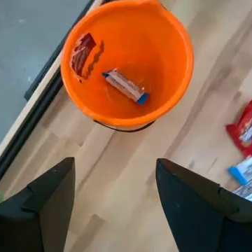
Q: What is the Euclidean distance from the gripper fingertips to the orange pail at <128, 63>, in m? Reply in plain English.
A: The gap from the gripper tips to the orange pail at <128, 63> is around 0.325 m.
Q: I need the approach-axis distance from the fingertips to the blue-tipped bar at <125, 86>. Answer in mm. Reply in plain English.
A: In the gripper's forward direction, the gap from the tips to the blue-tipped bar at <125, 86> measures 298 mm.
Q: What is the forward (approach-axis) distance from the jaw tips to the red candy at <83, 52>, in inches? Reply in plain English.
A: In the pointing direction, the distance still to close between the jaws and the red candy at <83, 52> is 10.3 in.
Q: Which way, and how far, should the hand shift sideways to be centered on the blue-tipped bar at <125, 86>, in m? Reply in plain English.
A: The lateral move that lines the hand up with the blue-tipped bar at <125, 86> is 0.040 m to the right.
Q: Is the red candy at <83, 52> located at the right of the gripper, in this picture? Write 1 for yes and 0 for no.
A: 0
